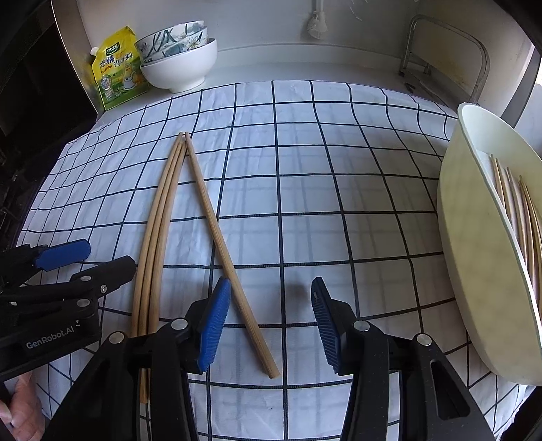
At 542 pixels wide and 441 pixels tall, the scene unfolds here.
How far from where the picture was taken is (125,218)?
0.17m

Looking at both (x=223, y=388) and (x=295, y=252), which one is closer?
(x=223, y=388)

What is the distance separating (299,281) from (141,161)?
0.21m

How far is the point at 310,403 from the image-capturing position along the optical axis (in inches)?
3.60

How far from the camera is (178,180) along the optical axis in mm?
186

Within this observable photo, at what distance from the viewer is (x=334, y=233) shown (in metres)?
0.15

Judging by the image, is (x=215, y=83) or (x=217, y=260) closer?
(x=217, y=260)

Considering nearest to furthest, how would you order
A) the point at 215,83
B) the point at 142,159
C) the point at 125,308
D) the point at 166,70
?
1. the point at 125,308
2. the point at 142,159
3. the point at 166,70
4. the point at 215,83

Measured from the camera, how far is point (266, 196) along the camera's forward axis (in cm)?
16.9

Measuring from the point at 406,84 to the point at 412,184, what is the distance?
11.93 inches

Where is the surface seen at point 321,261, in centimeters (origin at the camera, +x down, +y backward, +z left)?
(2.7, -13.9, -3.4)

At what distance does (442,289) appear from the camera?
11.8cm

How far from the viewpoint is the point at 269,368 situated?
105 mm

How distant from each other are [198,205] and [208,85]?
267 mm

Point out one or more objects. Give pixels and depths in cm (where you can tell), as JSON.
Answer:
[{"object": "tray", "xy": [480, 275]}, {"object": "single chopstick", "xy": [223, 252], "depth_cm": 14.4}]

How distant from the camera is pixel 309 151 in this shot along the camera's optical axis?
0.639 ft

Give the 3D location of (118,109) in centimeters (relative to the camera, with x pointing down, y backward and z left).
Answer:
(-23.8, -32.7, 31.7)

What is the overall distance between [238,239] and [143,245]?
0.08 meters
